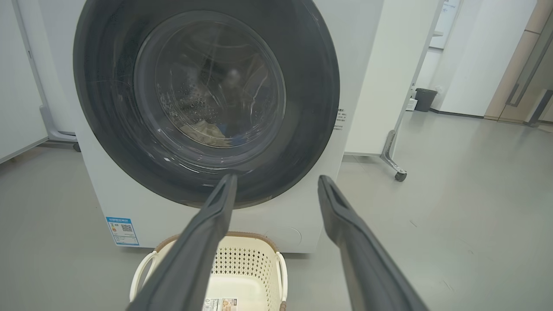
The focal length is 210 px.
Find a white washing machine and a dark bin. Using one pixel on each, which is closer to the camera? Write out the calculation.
White washing machine: pixel (212, 83), depth ≈ 46.2 cm
Dark bin: pixel (425, 95), depth ≈ 324.6 cm
Depths: 46.2 < 324.6
Closer: white washing machine
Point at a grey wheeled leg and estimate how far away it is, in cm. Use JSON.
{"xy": [402, 173], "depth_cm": 114.5}
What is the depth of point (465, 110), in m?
3.33
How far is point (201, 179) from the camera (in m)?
0.48
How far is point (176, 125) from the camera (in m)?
0.50
